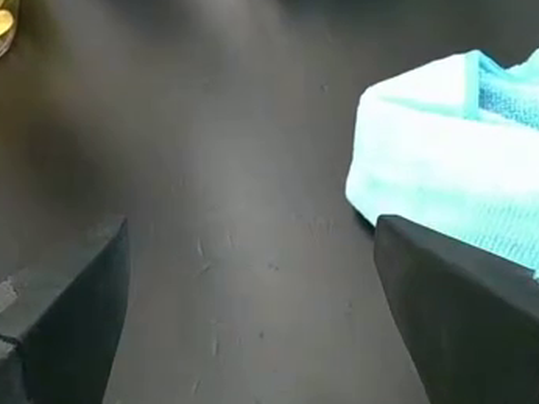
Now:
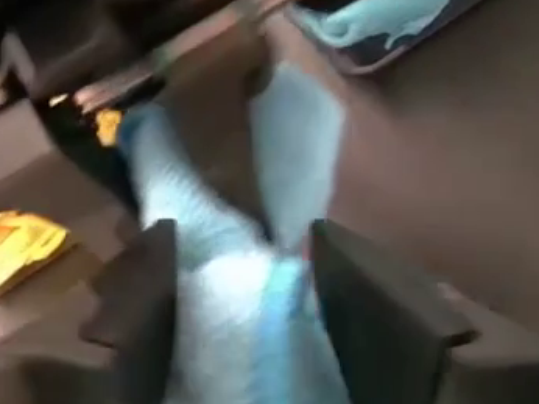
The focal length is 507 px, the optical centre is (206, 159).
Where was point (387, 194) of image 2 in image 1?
[256, 64]
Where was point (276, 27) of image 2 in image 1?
out of view
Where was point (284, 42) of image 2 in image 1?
out of view
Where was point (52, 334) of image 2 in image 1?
on the gripper
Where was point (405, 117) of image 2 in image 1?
[294, 2]
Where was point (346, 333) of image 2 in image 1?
on the gripper
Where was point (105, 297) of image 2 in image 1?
on the gripper
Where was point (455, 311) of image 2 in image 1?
on the gripper
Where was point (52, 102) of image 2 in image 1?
out of view
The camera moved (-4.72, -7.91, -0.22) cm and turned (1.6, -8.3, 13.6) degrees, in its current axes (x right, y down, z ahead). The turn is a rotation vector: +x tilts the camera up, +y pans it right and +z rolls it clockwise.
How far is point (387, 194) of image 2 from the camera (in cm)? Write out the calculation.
Match in image 1: (256, 64)
Lens distortion: small
With the camera's turn undone = (256, 64) rotated by (-1.6, 8.3, -13.6) degrees = (308, 59)
Shift in y = 59 - 194 = -135 px
Pixels from centre = 59 - 159 = -100 px
Depth = (focal length × move down - pixels from centre × move ahead) / shift = (507 × (-7.91) - (-100) × (-0.22)) / (-135) = (-4010.37 - 22) / (-135) = -4032.37 / (-135) = 29.9 cm
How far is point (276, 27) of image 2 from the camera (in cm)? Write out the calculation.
Match in image 1: out of view, so can't triangulate
Depth by eye ≈ 41.4 cm
